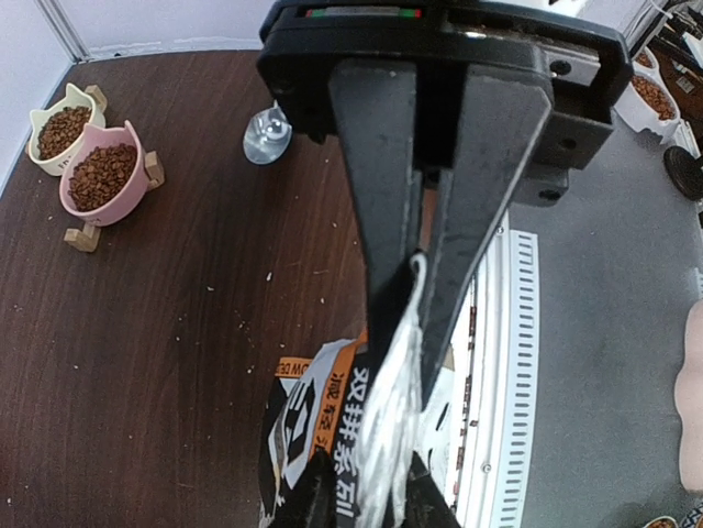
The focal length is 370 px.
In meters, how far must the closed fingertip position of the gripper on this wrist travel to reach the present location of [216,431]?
0.313

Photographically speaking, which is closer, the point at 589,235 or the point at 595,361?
the point at 595,361

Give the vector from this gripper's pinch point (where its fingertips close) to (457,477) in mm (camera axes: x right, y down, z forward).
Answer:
(102, 164, 253)

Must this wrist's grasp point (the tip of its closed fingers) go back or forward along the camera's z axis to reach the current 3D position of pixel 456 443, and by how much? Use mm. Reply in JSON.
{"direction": "forward", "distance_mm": 261}

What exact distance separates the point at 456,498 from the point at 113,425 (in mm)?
391

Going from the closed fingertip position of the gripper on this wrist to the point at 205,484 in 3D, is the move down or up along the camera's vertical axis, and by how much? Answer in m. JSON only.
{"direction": "down", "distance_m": 0.169}

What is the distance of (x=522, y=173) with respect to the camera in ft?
0.231

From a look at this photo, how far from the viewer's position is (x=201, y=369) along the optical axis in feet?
1.187

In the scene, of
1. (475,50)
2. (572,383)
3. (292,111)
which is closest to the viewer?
(475,50)

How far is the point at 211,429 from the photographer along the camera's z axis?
0.344m

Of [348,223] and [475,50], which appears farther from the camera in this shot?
[348,223]

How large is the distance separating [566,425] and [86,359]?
574 mm

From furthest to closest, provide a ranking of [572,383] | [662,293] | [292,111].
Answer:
[662,293] → [572,383] → [292,111]

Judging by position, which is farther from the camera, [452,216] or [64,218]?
[64,218]

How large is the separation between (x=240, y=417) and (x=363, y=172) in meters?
0.346

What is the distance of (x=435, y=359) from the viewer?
7.9 cm

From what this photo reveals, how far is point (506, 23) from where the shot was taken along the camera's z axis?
72mm

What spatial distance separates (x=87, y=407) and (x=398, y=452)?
44.1 cm

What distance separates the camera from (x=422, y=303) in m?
0.076

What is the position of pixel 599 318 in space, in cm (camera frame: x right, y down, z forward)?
(30.2, 5.5, 40.1)

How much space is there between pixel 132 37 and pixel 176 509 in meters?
0.780

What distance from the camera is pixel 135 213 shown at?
408 millimetres

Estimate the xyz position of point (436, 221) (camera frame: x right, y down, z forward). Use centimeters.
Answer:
(1.5, -1.1, 7.4)

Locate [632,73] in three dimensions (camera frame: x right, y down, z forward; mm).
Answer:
(69, -51, 67)

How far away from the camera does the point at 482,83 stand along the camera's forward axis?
6.7 cm

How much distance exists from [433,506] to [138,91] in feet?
2.119

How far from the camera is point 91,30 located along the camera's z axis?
48.1 centimetres
